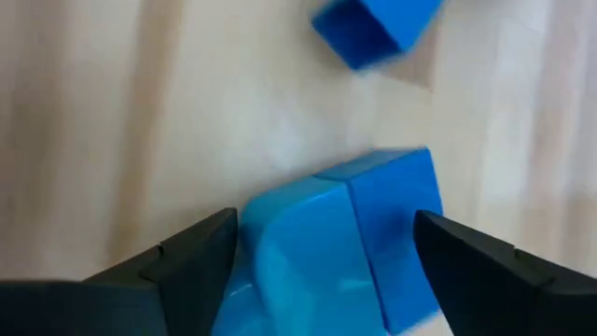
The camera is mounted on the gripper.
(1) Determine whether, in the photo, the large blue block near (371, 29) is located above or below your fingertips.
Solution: above
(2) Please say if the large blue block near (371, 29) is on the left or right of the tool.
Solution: right
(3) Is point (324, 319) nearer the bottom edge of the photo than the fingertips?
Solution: yes
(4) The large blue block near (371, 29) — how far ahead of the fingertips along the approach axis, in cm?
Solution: 2.2
